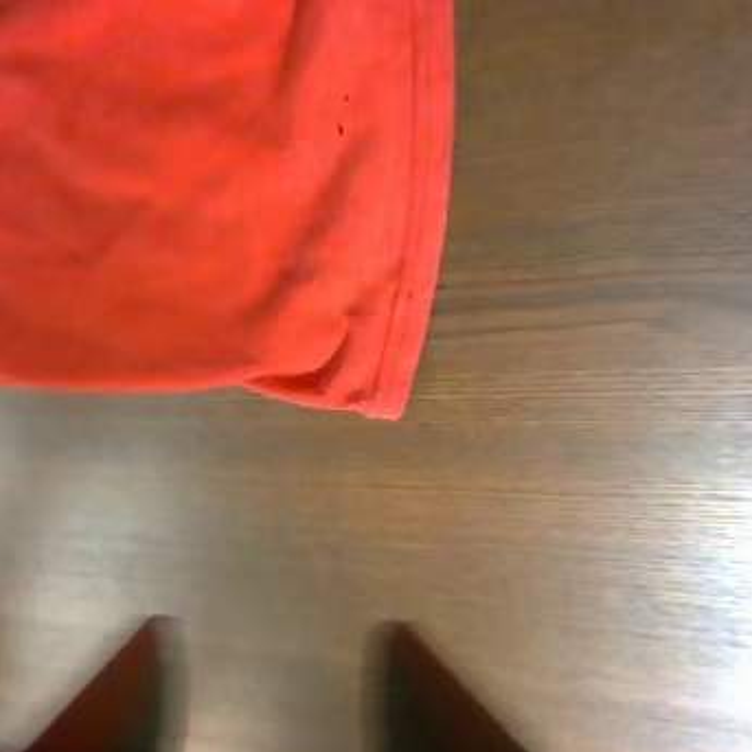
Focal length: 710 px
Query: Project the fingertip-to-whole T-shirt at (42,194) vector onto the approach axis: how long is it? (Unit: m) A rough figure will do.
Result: Roughly 0.26 m
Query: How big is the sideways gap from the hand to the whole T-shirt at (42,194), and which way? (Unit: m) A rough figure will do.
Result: Left by 0.11 m
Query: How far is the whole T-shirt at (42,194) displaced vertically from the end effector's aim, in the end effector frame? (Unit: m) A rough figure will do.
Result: Up by 0.02 m
